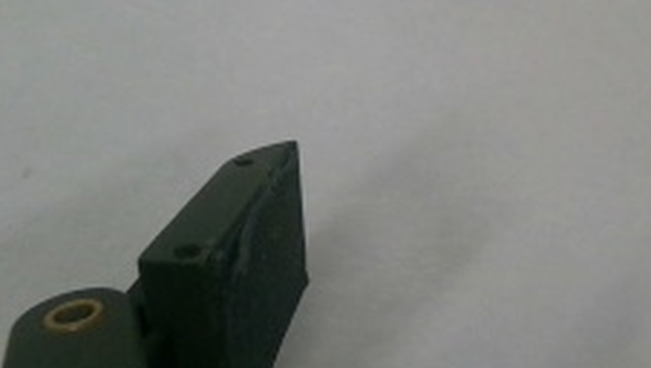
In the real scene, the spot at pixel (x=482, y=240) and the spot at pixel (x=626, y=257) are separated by 4.1 cm, point to point.
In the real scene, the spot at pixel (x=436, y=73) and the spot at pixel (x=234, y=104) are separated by 5.2 cm, point to point.
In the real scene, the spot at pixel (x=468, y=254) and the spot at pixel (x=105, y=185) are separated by 7.7 cm, point to point.
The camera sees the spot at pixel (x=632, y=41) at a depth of 18.2 cm.
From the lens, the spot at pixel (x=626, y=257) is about 15.1 cm away.
